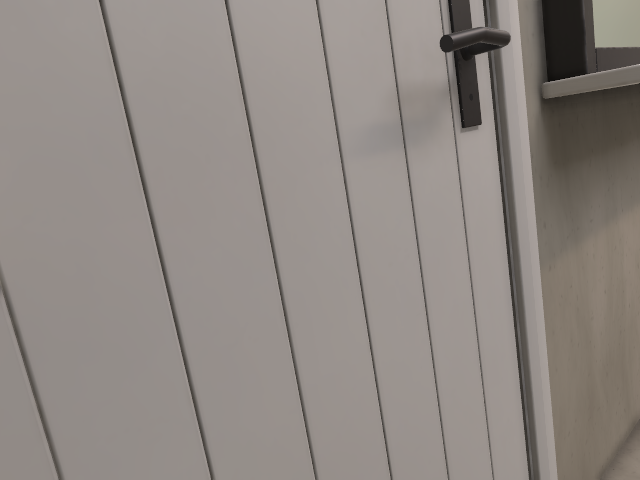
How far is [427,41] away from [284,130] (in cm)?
23.6

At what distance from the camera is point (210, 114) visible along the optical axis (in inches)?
15.07

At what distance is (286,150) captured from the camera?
0.433m

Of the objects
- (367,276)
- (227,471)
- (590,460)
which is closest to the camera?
(227,471)

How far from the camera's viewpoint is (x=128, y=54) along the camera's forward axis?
13.38 inches

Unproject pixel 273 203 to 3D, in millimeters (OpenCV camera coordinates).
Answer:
(-39, -31, 426)

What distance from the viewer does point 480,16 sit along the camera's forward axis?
0.634 m

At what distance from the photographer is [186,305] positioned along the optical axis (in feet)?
1.229

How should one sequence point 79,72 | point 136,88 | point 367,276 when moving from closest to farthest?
point 79,72 < point 136,88 < point 367,276

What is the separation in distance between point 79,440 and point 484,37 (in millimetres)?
507

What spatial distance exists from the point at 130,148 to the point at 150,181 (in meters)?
0.026

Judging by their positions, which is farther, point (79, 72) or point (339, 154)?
point (339, 154)

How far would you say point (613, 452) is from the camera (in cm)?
134.0

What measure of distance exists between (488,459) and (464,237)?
30.8cm

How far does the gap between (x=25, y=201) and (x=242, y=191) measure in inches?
6.06

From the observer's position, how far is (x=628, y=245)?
1367 millimetres

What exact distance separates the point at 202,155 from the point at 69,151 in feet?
0.306

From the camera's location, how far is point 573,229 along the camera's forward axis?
3.656ft

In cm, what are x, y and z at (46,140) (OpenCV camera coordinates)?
(-16.6, -6.0, 30.8)

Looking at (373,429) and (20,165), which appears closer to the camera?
(20,165)

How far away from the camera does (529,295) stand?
0.718 metres

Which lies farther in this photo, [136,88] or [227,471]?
[227,471]

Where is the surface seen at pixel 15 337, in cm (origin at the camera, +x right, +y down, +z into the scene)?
(-18.1, 5.8, 30.1)
